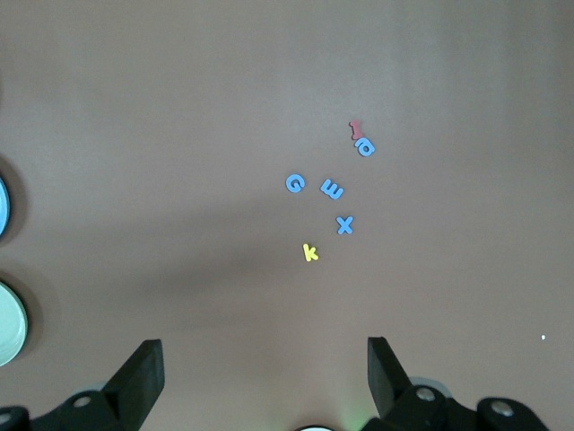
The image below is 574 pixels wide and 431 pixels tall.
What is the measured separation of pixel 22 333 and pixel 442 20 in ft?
3.127

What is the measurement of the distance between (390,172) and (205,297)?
0.415 meters

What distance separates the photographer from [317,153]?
2.004 ft

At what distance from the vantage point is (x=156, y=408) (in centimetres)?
71.3

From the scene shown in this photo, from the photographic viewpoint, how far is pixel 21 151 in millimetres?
615

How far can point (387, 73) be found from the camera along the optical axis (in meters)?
0.584

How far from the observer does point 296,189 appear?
62.0 cm

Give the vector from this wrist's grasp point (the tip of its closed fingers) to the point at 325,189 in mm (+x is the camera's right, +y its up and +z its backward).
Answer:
(75, 109, -457)

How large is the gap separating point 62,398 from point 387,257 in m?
0.721

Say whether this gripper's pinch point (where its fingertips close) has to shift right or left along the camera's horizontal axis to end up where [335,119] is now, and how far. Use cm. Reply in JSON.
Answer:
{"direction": "right", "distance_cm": 9.2}

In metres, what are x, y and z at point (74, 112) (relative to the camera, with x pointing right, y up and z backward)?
(-0.374, 0.182, -0.602)

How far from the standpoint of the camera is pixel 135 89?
593 millimetres

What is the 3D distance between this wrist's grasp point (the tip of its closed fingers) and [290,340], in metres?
0.548

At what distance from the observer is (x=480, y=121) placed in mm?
597

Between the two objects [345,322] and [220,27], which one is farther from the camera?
[345,322]

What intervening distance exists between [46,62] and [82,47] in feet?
0.230

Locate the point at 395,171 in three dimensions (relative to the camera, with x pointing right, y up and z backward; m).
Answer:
(0.190, 0.081, -0.615)

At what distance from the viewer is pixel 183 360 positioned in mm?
691

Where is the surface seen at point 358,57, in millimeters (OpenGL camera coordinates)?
(117, 268, -580)

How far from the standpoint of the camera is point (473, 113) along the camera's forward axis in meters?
0.595

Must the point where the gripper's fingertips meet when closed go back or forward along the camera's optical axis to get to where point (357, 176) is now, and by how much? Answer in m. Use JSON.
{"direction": "forward", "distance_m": 0.454}

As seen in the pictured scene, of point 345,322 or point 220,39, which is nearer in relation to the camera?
point 220,39

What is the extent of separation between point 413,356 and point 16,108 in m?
0.863

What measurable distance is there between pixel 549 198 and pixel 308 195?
43.7 cm

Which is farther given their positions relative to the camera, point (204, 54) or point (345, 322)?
point (345, 322)
